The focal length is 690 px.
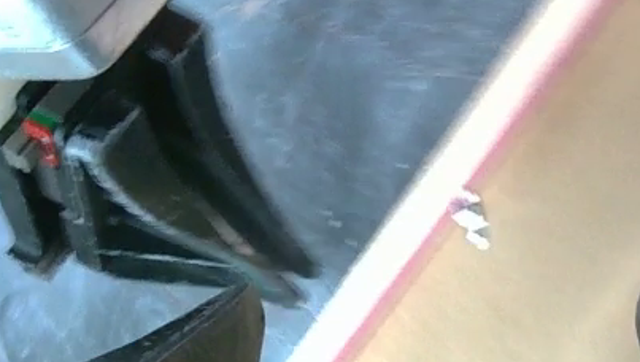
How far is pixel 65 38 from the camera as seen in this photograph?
0.522 ft

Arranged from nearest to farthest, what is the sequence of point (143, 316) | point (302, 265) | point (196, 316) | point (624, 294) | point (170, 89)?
1. point (196, 316)
2. point (624, 294)
3. point (170, 89)
4. point (302, 265)
5. point (143, 316)

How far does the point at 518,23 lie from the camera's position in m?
0.252

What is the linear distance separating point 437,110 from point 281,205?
9.9cm

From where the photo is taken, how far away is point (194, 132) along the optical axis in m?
0.246

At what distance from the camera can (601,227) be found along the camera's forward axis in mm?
216

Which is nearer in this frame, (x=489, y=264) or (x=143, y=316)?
(x=489, y=264)

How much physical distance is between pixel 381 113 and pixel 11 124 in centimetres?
14.1

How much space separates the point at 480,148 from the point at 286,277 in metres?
0.094

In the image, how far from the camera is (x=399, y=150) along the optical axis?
0.942 feet

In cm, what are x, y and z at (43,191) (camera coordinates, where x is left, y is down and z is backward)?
(8.5, 0.4, -23.8)

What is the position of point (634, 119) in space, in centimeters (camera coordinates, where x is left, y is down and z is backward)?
(-10.2, -2.0, -21.1)

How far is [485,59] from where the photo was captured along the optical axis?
0.261 metres

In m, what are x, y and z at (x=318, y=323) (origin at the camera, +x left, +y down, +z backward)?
(0.000, 0.060, -0.292)

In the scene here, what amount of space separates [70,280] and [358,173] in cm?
26.3

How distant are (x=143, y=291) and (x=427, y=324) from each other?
0.209 m

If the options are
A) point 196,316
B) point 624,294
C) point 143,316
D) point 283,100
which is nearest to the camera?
point 196,316

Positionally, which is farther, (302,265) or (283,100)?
(283,100)

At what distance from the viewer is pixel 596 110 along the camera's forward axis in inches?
8.70

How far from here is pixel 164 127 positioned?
0.246 m

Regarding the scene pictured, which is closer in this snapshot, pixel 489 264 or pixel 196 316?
pixel 196 316

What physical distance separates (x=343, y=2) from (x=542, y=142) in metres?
0.129

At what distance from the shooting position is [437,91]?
276mm
